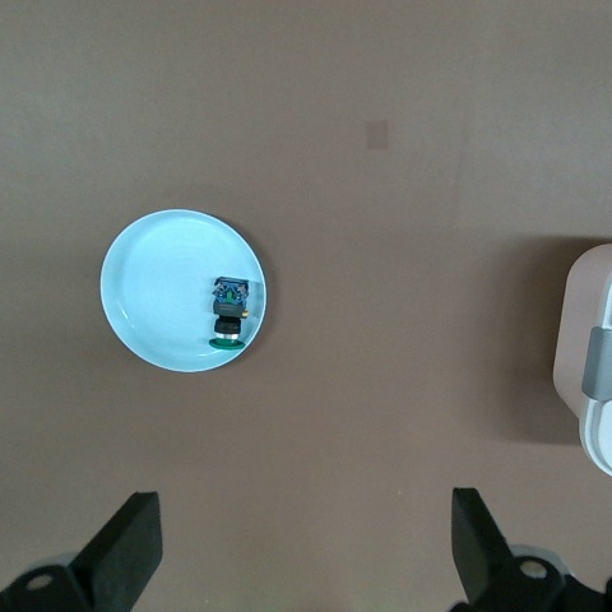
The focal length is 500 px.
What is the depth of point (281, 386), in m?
0.598
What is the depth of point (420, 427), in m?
0.611
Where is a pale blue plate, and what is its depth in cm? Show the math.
Location: (165, 262)
Edge pixels: (183, 211), (183, 371)
Apparent size = 371 - 211 = 160 px
Physical size ≈ 18.4 cm
Depth = focal length * physical size / apparent size = 500 * 18.4 / 160 = 57.5 cm
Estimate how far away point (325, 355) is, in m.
0.589
